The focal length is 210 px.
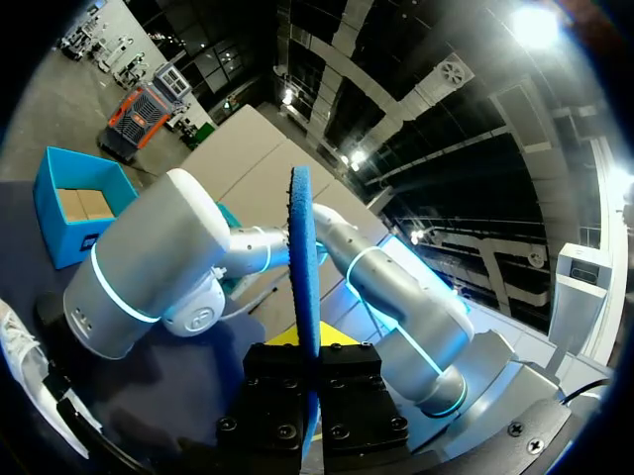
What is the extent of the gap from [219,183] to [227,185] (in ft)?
0.362

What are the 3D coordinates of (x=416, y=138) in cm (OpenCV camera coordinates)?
(304.1, -314.1, 519.5)

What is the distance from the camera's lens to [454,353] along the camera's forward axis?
234mm

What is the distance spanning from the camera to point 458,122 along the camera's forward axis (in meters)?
3.722

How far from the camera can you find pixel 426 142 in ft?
16.466

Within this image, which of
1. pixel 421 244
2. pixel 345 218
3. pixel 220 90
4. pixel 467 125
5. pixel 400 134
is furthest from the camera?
pixel 421 244

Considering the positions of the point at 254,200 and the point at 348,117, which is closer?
the point at 254,200

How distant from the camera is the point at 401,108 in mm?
4458

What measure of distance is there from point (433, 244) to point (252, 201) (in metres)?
8.083

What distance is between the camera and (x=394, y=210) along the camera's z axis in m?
8.405

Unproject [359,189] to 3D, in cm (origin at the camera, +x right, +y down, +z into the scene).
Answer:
(185.4, -224.3, 852.8)

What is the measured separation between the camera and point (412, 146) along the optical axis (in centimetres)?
560.0

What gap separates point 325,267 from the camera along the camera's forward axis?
2.102 meters

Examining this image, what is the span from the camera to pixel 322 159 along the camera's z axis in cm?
853.6

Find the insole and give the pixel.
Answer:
[302, 248]

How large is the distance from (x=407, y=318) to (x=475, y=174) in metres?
6.117

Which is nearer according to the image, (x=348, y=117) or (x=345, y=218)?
(x=345, y=218)

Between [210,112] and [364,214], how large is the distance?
26.592ft
